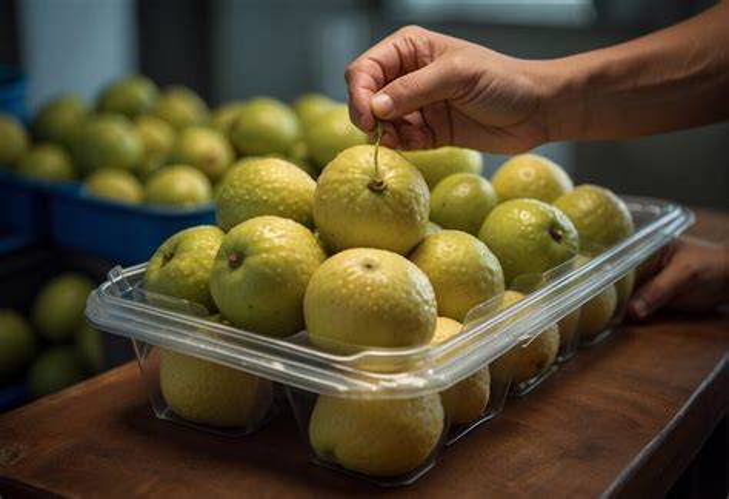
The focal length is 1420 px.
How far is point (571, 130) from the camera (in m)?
1.042
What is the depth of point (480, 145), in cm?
101.9
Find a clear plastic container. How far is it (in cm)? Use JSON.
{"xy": [386, 364], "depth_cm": 75.3}
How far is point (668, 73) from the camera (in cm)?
102.4
